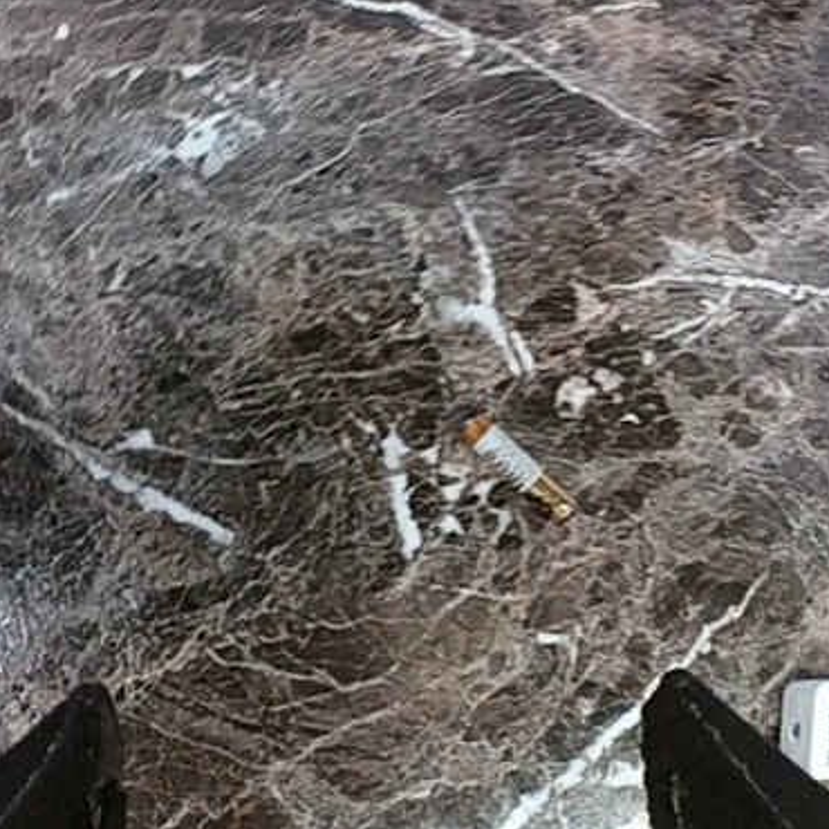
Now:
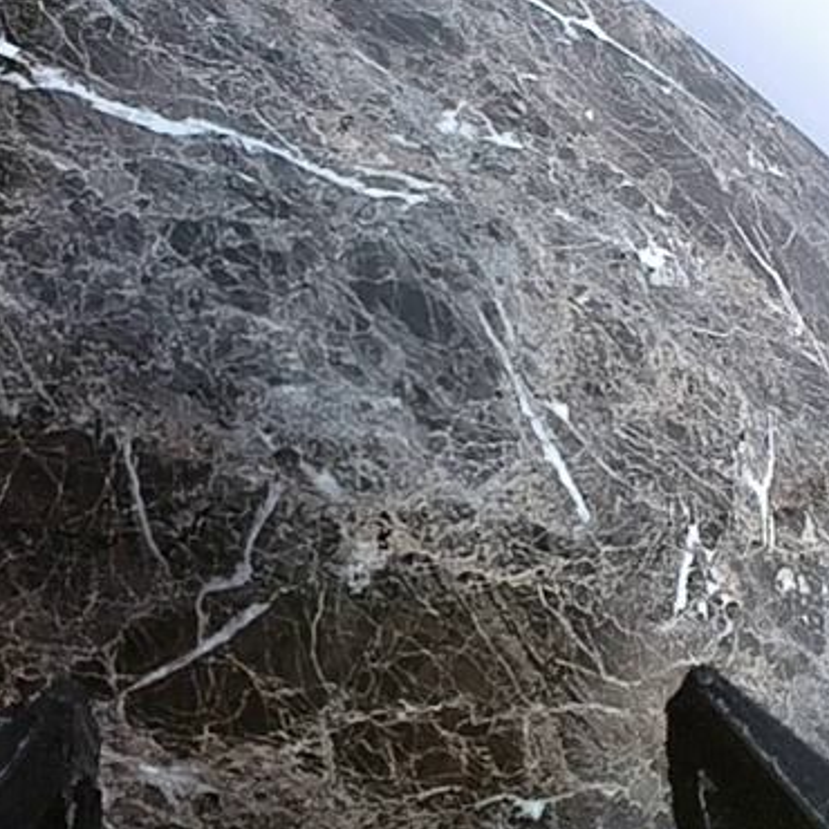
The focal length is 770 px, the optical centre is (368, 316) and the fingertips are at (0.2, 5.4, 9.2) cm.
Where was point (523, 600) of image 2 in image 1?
[197, 675]
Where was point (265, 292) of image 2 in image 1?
out of view
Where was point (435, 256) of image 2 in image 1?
out of view
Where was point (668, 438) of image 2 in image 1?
[303, 356]
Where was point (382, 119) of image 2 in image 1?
out of view
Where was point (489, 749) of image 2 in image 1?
out of view
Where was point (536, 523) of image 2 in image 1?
[169, 587]
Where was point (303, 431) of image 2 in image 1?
out of view
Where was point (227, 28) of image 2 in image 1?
out of view
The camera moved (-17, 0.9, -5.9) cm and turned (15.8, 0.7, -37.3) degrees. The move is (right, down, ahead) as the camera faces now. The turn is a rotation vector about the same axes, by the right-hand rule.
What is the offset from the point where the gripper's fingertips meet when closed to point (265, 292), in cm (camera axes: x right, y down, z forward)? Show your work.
In image 1: out of view, so can't triangulate
Depth ≈ 23.8 cm
Right of the camera = (x - centre x) × depth / focal length = (265 - 368) × 23.8 / 770 = -3.2 cm
Down from the camera = (y - centre y) × depth / focal length = (292 - 316) × 23.8 / 770 = -0.7 cm
From the fingertips = (right, down, depth) - fingertips = (-3.2, -0.7, 23.8) - (0.2, 5.4, 9.2) = (-3.4, -6.1, 14.6) cm
Between the fingers? no
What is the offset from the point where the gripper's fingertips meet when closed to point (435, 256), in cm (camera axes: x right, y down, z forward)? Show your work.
In image 1: out of view, so can't triangulate
Depth ≈ 27.7 cm
Right of the camera = (x - centre x) × depth / focal length = (435 - 368) × 27.7 / 770 = 2.4 cm
Down from the camera = (y - centre y) × depth / focal length = (256 - 316) × 27.7 / 770 = -2.2 cm
From the fingertips = (right, down, depth) - fingertips = (2.4, -2.2, 27.7) - (0.2, 5.4, 9.2) = (2.2, -7.6, 18.5) cm
Between the fingers? no
